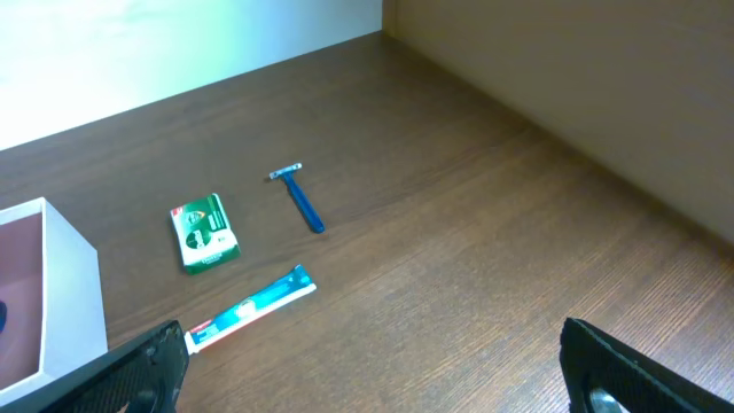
For the next grasp on the toothpaste tube at (x=294, y=286), shift left or shift right?
A: left B: right
Answer: A
How far off is the blue razor at (x=283, y=172) from whoever took this picture?
A: 214.0cm B: 49.9cm C: 103.3cm
Answer: B
the depth at the toothpaste tube at (x=294, y=286)?
A: 11.1cm B: 71.4cm C: 20.7cm D: 38.4cm
Answer: D
Would a 20cm advance of the TCP along its approach vector fall short of the green packet?
A: No B: Yes
Answer: B
